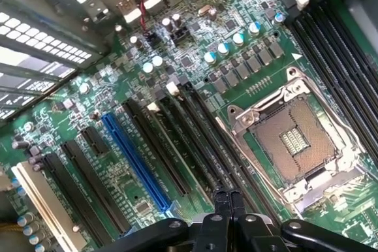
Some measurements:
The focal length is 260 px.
Find the true width of the empty processor socket near (297, 139). Answer in inches.
It measures about 1.9 inches.

